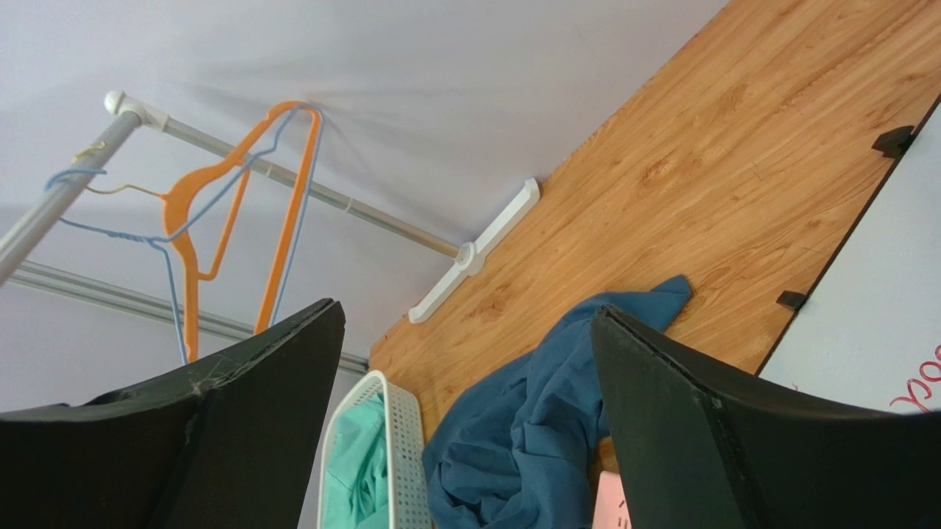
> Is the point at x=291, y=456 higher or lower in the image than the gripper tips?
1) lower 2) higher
1
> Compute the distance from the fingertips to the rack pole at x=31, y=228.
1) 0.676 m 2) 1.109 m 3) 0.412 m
3
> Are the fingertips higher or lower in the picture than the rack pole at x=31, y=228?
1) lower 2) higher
1
